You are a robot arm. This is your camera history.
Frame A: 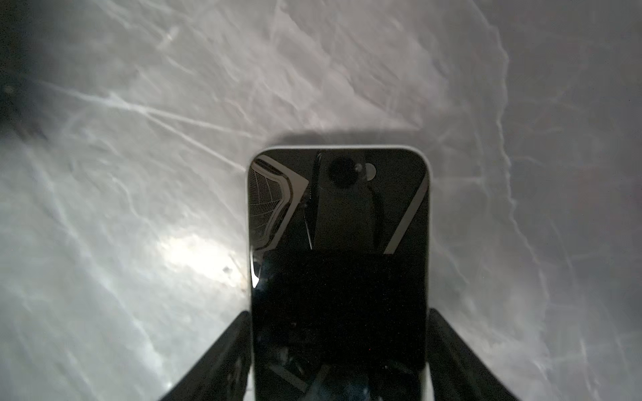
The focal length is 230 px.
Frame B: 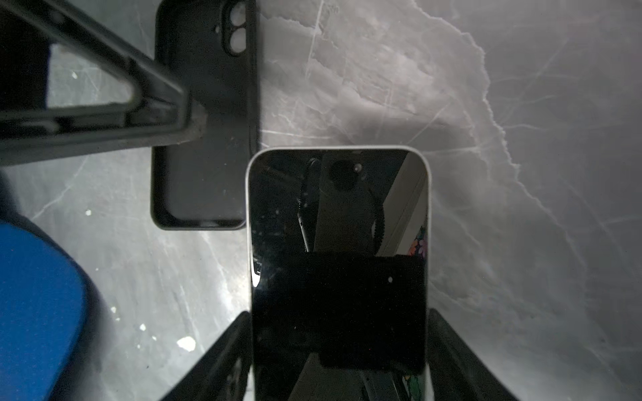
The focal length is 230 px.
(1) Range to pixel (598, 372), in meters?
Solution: ~0.110m.
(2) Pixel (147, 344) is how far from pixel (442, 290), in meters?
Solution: ~0.196m.
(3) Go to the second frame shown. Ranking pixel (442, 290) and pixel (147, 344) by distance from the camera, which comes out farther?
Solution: Pixel (147, 344).
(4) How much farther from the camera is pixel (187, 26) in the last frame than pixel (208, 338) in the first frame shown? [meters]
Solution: 0.053m.
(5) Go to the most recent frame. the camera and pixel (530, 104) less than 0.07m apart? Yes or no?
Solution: No.
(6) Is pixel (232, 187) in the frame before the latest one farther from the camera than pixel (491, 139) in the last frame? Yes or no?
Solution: No.
